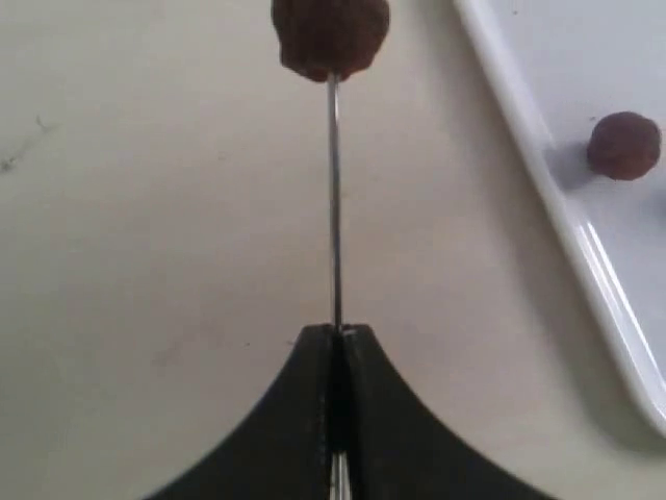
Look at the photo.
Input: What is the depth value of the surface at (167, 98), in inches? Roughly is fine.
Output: Approximately 9 in
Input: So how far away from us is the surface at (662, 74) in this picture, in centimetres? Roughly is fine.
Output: Approximately 23 cm
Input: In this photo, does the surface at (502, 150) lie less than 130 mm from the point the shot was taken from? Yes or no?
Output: No
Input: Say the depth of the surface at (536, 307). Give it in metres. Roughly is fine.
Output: Approximately 0.21 m
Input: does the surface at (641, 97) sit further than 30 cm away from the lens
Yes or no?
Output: No
